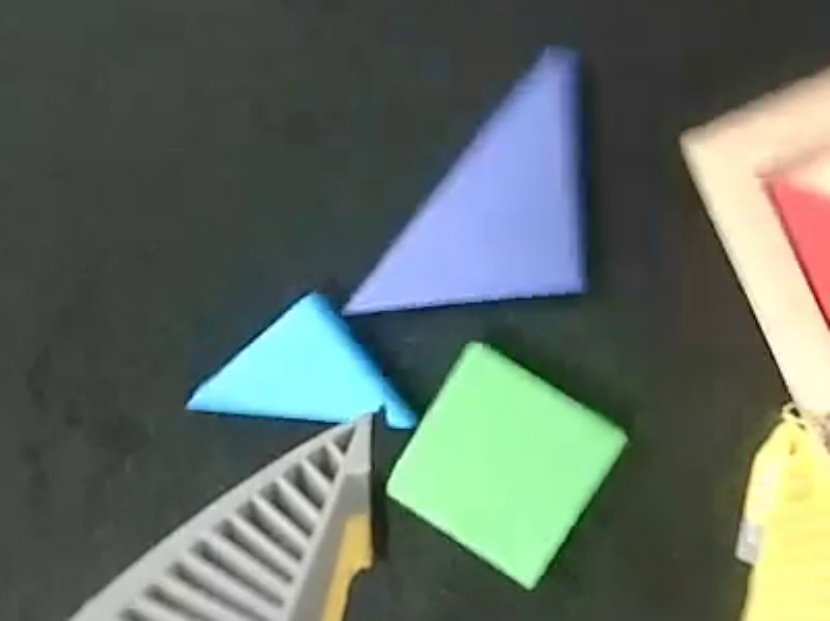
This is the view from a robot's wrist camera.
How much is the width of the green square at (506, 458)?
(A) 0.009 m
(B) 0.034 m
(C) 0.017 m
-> (B)
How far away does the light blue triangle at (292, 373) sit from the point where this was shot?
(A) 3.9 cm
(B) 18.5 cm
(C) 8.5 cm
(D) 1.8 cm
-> (B)
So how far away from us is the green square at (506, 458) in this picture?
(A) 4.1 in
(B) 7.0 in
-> (B)
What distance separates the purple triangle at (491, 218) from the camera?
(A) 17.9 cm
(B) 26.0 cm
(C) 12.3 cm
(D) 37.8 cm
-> (A)
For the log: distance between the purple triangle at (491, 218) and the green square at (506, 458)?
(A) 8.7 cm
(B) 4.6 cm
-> (B)
